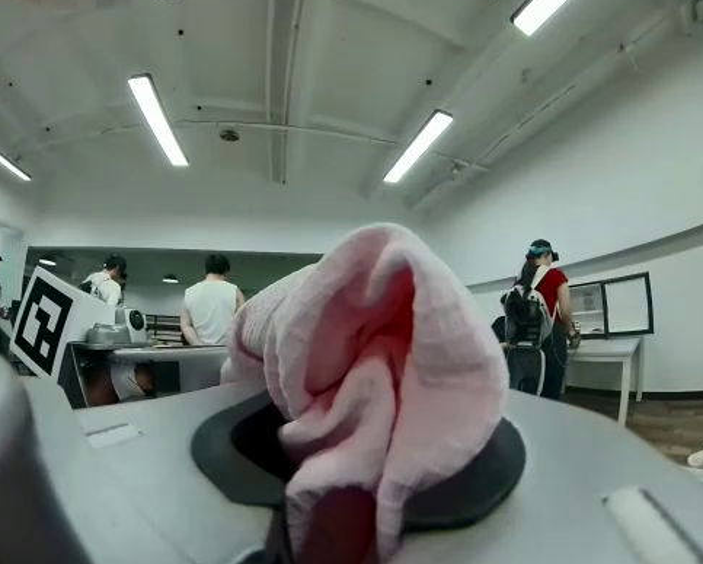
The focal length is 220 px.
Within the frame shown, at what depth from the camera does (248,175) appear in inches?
123.22

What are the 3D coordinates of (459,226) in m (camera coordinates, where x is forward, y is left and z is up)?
(3.307, -1.778, 0.886)

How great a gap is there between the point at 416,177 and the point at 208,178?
341.4 cm

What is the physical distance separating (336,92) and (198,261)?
248.03 inches

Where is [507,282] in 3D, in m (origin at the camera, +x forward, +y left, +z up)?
(2.599, -2.098, -0.045)

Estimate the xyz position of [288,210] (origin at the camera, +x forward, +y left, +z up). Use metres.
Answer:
(3.318, 1.008, 1.121)

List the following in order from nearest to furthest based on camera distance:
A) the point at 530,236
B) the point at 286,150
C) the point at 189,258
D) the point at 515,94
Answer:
the point at 515,94
the point at 530,236
the point at 286,150
the point at 189,258

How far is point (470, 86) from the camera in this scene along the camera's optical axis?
4.532ft

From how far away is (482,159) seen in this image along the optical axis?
236.5 centimetres

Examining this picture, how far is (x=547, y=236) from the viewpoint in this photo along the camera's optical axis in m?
1.93

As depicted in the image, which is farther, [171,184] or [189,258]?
[189,258]

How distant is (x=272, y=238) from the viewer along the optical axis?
3223mm

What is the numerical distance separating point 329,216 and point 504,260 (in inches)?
106.96

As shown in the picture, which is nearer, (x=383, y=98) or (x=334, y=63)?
(x=334, y=63)

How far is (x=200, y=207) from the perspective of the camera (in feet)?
9.48

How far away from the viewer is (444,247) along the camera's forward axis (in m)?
3.72

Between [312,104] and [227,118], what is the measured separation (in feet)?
3.66

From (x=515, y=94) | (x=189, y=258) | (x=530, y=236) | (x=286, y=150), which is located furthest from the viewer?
(x=189, y=258)

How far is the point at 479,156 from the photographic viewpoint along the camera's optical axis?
224.3cm

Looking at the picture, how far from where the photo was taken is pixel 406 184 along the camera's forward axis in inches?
139.08

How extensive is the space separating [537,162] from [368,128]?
6.906 ft

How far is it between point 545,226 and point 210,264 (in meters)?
3.38

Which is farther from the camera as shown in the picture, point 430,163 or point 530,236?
point 430,163
